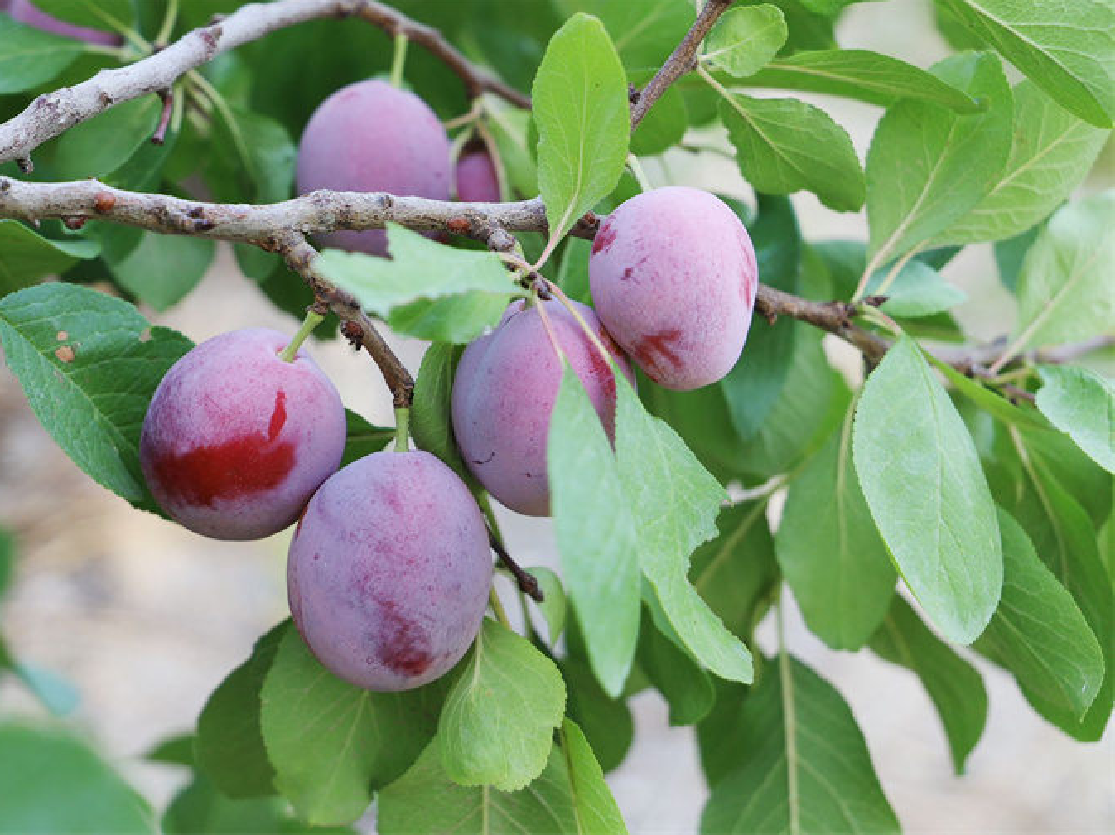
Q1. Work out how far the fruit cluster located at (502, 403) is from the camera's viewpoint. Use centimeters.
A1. Around 32.9 cm.

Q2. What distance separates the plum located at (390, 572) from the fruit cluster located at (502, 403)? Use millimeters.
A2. Around 42 mm.

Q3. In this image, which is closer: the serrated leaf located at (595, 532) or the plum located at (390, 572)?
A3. The serrated leaf.

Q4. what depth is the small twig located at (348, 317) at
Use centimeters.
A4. Around 34.0 cm.

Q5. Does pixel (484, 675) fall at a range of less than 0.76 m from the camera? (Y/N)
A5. Y.

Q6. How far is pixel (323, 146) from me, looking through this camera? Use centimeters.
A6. Around 43.9 cm.

